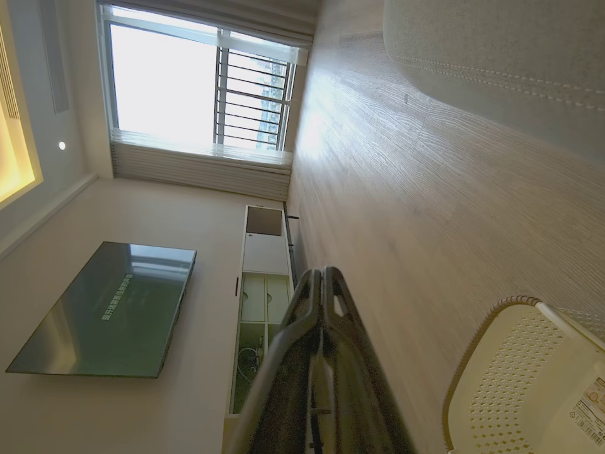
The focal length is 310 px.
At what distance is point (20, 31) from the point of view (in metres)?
2.426

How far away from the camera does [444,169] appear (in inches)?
31.74

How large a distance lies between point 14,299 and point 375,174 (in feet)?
7.609

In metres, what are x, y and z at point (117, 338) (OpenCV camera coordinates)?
(-1.032, 0.627, 1.797)

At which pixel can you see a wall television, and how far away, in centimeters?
(107, 309), 195.5 centimeters

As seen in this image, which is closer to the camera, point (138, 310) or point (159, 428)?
point (159, 428)

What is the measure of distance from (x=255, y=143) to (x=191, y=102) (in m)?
0.831

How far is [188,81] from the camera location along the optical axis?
347.6 cm

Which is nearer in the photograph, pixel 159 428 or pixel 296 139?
pixel 159 428

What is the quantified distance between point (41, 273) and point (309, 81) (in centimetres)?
271.9

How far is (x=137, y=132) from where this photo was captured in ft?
12.044

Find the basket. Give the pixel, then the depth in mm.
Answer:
(509, 378), 451 mm

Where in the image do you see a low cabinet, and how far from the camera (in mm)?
[261, 277], 2043 mm

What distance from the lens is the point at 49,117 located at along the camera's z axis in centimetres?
290.1

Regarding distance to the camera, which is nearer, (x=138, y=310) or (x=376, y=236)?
(x=376, y=236)

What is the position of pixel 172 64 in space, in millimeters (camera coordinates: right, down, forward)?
(-1379, -1724, 3382)

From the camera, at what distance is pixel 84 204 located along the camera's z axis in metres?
3.074

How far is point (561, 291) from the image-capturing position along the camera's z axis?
46.6 cm

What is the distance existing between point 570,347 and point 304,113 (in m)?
3.130

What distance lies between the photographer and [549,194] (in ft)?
1.649
